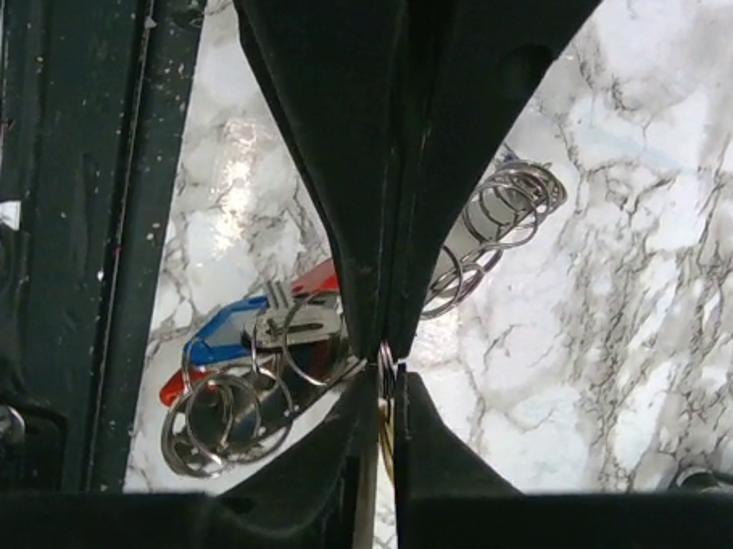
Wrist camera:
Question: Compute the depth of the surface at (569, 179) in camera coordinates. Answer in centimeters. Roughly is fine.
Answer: Estimated at 32 centimeters.

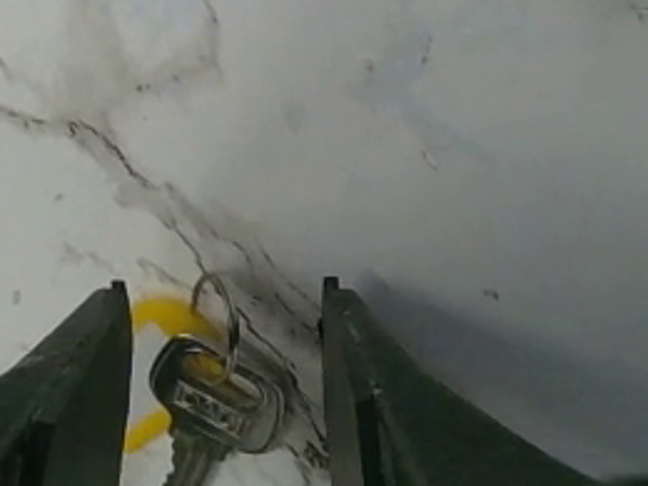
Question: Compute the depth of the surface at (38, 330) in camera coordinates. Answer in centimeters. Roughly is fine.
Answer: Estimated at 20 centimeters.

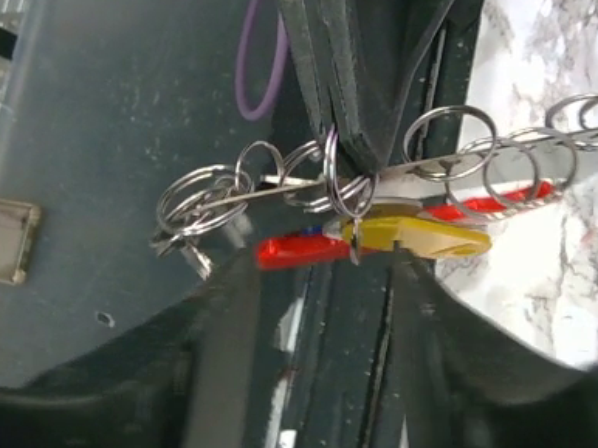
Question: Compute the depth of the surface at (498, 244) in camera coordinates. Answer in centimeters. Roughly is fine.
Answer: Estimated at 37 centimeters.

